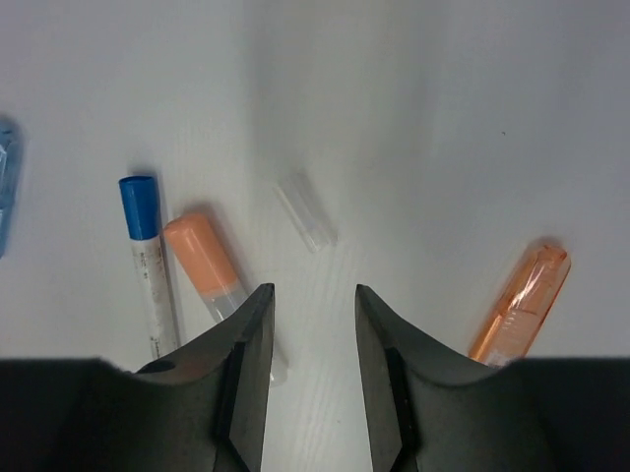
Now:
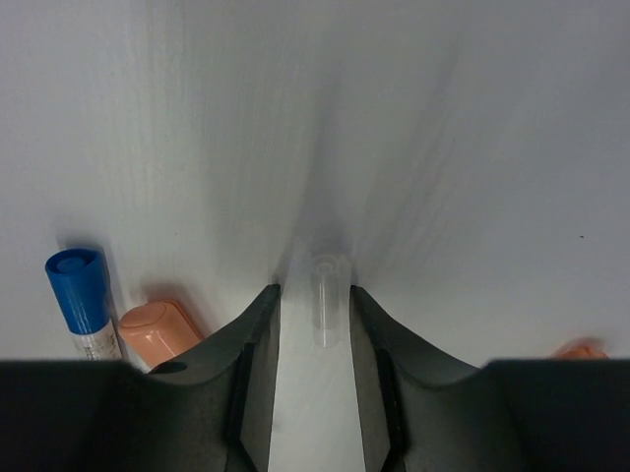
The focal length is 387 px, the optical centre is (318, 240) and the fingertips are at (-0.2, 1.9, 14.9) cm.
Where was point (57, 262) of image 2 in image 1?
[126, 181]
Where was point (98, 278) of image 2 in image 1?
[152, 197]
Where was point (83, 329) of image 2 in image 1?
[139, 236]
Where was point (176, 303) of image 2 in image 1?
[205, 216]
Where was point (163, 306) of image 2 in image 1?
[196, 213]
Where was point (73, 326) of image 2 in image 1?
[132, 233]
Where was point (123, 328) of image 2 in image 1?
[167, 229]
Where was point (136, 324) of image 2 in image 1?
[176, 224]
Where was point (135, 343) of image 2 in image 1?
[174, 243]
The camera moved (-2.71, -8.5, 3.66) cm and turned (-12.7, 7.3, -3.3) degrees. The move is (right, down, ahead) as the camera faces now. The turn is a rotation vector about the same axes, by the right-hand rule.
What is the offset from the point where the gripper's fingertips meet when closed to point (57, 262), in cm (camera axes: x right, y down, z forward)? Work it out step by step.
Match in image 1: (126, 181)
Lens distortion: small
With the camera's turn undone = (126, 181) rotated by (12.7, -7.3, 3.3) degrees = (51, 65)
Parallax in y = 65 - 262 = -197 px
Pixels from centre = 65 - 240 = -175 px
Depth = (focal length * move down - pixels from centre * move ahead) / parallax = (387 * (-8.5) - (-175) * 3.66) / (-197) = (-3289.5 - (-640.5)) / (-197) = -2649 / (-197) = 13.4 cm
Right of the camera = (x - centre x) * depth / focal length = (57 - 318) * 13.4 / 387 = -9.0 cm
Down from the camera = (y - centre y) * depth / focal length = (262 - 240) * 13.4 / 387 = 0.8 cm
Offset = (right, down, depth) - fingertips = (-9.0, 0.8, 13.4) - (-0.2, 1.9, 14.9) = (-8.8, -1.1, -1.5) cm
Is that point where the fingertips would close? no
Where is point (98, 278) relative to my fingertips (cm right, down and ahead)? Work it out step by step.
Match in image 1: (152, 197)
Lens distortion: small
With the camera's turn undone = (152, 197) rotated by (12.7, -7.3, 3.3) degrees = (84, 88)
Parallax in y = 88 - 278 = -190 px
Pixels from centre = 88 - 240 = -152 px
Depth = (focal length * move down - pixels from centre * move ahead) / parallax = (387 * (-8.5) - (-152) * 3.66) / (-190) = (-3289.5 - (-556.32)) / (-190) = -2733.18 / (-190) = 14.4 cm
Right of the camera = (x - centre x) * depth / focal length = (98 - 318) * 14.4 / 387 = -8.2 cm
Down from the camera = (y - centre y) * depth / focal length = (278 - 240) * 14.4 / 387 = 1.4 cm
Offset = (right, down, depth) - fingertips = (-8.2, 1.4, 14.4) - (-0.2, 1.9, 14.9) = (-8.0, -0.5, -0.5) cm
Is that point where the fingertips would close? no
